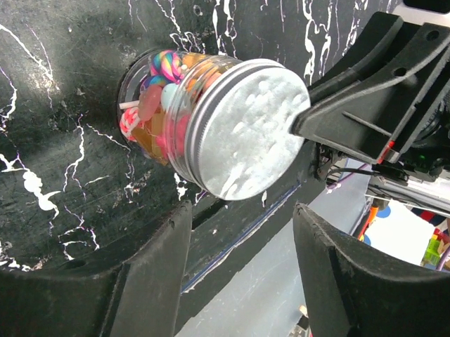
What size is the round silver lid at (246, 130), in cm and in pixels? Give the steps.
True size ~ 7.7 cm
Endpoints: (202, 186), (293, 73)
Size in the image = sqrt((293 - 202)**2 + (186 - 73)**2) = 145 px
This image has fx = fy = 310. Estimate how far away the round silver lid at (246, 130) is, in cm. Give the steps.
Depth = focal length * true size / size in the image = 310 * 7.7 / 145 = 16.5 cm
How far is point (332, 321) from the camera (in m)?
0.080
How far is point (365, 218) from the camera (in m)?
0.896
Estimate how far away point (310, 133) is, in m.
0.188
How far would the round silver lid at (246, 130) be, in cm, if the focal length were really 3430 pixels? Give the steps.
Depth = focal length * true size / size in the image = 3430 * 7.7 / 145 = 182.1 cm
